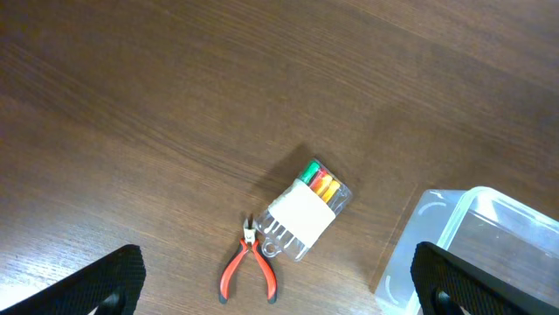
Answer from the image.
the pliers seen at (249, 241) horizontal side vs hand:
left
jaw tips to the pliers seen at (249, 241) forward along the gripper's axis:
20.0 cm
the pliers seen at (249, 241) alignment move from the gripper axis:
3.9 cm left, 17.5 cm down
